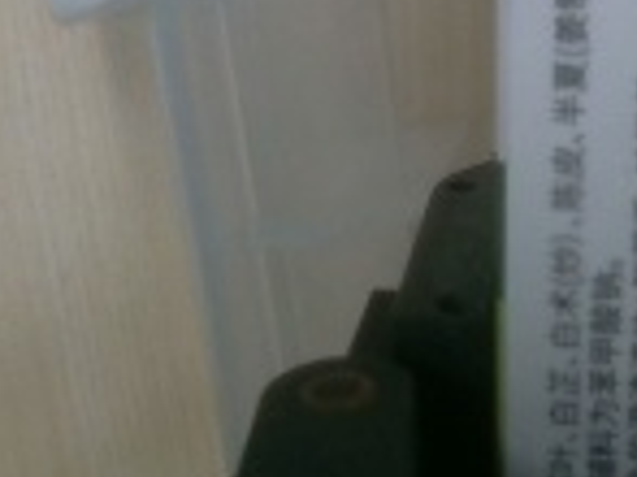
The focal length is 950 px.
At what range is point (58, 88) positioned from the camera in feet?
0.72

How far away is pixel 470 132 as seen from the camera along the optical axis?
204 millimetres

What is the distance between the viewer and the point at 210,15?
20.8cm

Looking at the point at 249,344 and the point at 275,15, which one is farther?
the point at 249,344

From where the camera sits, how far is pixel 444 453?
79 millimetres

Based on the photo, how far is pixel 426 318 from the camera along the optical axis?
0.08m

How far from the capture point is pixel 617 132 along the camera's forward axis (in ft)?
0.20

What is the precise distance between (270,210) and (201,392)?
0.05 metres

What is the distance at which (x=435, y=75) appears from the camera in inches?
7.96

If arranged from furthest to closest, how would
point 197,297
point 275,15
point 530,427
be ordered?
point 197,297 > point 275,15 > point 530,427

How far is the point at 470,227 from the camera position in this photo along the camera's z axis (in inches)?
3.78

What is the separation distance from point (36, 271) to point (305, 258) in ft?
0.20

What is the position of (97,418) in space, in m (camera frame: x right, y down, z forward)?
(-0.049, 0.041, 0.240)

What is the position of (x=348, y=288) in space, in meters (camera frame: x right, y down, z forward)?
(0.008, 0.011, 0.220)

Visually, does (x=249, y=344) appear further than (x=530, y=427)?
Yes

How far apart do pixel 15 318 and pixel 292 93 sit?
8.2 cm

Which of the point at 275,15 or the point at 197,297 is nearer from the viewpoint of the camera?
the point at 275,15

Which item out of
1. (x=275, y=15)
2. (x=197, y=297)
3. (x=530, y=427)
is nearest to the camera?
(x=530, y=427)

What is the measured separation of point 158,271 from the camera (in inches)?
8.93

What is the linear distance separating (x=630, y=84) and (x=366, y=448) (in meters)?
0.03

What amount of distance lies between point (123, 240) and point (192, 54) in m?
0.04

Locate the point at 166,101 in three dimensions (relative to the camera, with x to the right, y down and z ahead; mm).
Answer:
(-31, -30, 215)
